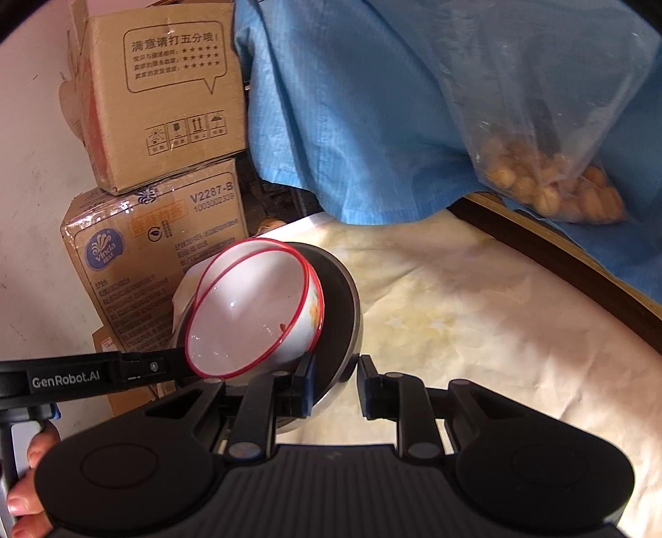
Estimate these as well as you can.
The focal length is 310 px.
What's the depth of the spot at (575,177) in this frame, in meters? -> Approximately 0.19 meters.
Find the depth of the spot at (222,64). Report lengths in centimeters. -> Approximately 25 centimeters.
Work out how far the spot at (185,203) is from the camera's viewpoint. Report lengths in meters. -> Approximately 0.29 meters.
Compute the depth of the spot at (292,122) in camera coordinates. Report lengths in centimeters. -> Approximately 28 centimeters.
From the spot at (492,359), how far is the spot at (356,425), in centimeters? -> Approximately 12 centimeters.
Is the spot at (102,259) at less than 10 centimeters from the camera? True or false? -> False.
